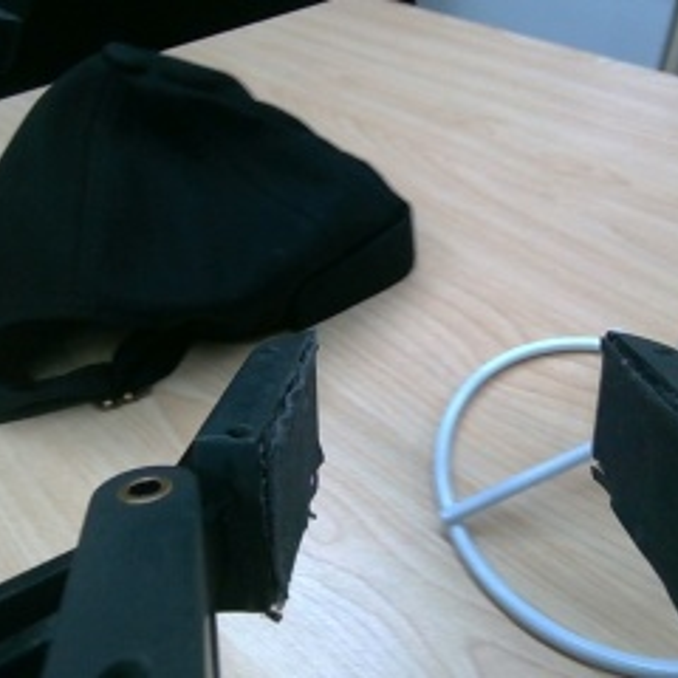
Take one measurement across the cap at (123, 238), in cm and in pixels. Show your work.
True size ≈ 12.1 cm
Edges: (59, 78), (175, 366)
Size in pixels = √((175 - 59)² + (366 - 78)²) = 310 px
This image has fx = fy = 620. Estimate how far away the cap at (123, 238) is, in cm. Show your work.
Distance = focal length × true size / size in pixels = 620 × 12.1 / 310 = 24.2 cm
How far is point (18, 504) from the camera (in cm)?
21.1
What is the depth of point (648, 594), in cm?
18.8
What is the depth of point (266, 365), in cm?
9.0
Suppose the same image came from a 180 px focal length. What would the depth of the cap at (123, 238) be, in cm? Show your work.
Distance = focal length × true size / size in pixels = 180 × 12.1 / 310 = 7.0 cm
